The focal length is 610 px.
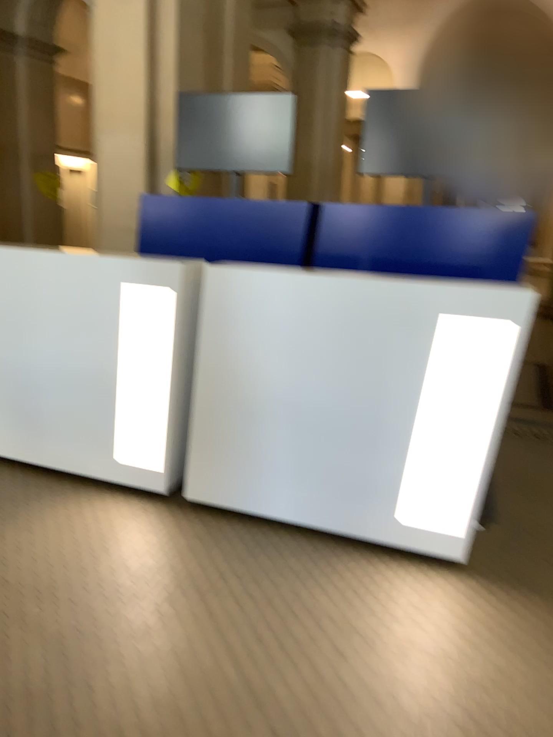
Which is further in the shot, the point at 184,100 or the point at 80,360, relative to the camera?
the point at 184,100

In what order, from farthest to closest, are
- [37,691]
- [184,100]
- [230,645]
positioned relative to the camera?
[184,100]
[230,645]
[37,691]

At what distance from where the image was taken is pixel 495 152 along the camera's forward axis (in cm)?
378

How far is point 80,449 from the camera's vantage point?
3.12 m

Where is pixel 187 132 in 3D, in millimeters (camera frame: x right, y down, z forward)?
(-666, -1723, 4520)

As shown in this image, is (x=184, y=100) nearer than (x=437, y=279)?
No

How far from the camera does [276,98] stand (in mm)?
4293

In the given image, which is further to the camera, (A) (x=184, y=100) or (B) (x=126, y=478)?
(A) (x=184, y=100)

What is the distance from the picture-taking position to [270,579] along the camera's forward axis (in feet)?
7.95

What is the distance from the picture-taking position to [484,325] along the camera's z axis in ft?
7.38

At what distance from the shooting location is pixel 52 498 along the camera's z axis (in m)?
2.99

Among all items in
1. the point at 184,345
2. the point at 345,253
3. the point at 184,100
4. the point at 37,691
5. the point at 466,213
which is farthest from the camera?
the point at 184,100

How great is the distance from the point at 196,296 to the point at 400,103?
2.20 meters

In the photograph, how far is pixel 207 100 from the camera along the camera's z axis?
445cm

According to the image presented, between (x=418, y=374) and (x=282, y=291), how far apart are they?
0.63 metres

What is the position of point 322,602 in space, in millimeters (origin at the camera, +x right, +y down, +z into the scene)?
(168, 882, 2299)

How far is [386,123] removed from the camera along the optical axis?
3.95 metres

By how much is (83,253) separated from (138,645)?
68.1 inches

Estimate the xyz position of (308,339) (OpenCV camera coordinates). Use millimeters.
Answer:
(124, -109, 2504)

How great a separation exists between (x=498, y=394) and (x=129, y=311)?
1628 millimetres

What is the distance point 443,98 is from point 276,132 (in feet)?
3.72

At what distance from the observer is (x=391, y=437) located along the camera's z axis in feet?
8.16

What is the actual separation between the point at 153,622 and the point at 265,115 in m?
3.42
